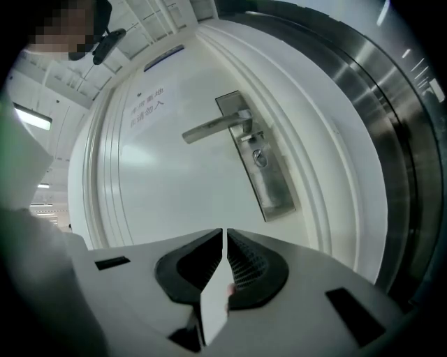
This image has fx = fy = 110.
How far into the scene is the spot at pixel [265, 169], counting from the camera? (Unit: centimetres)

20.4

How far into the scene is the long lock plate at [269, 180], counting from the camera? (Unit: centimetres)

20.2

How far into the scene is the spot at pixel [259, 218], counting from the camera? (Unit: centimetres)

20.6

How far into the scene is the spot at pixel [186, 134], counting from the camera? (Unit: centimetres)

17.5

